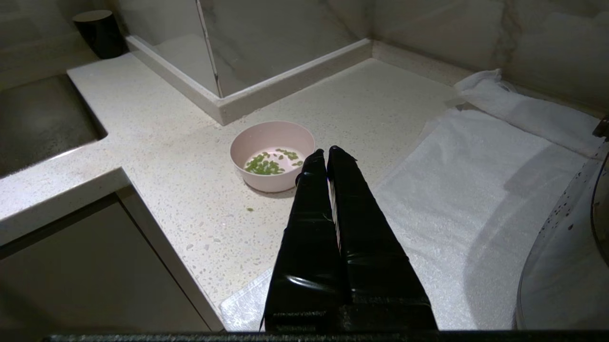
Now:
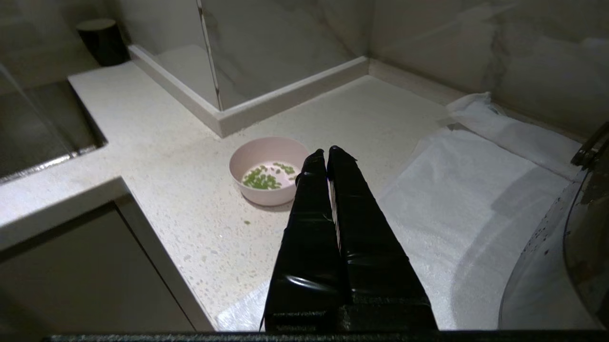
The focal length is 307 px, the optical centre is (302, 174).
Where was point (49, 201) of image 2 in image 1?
[49, 193]
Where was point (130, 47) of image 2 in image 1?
[128, 38]
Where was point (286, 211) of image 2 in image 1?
[290, 198]
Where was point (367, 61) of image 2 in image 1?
[370, 43]
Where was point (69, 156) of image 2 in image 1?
[69, 148]
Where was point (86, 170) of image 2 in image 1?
[86, 162]
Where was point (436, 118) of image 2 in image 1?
[443, 99]
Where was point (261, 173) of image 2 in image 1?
[264, 159]
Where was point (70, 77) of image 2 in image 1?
[69, 70]
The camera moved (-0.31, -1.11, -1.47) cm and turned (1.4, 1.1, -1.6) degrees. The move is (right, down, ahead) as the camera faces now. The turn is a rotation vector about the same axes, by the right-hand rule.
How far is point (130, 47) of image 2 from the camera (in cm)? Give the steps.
Same point in image 1: (128, 38)
Lens distortion: small
Without the rotation = (128, 38) rotated by (-1.4, -1.1, 1.6) degrees = (126, 41)
Disparity in y = 41 − 47 = -6 px, too small to triangulate
Estimated depth ≈ 80.5 cm
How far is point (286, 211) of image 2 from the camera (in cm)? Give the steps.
Same point in image 1: (290, 198)
Lens distortion: small
Without the rotation = (290, 198) rotated by (-1.4, -1.1, 1.6) degrees = (283, 205)
Disparity in y = 205 − 211 = -6 px, too small to triangulate
Estimated depth ≈ 43.3 cm
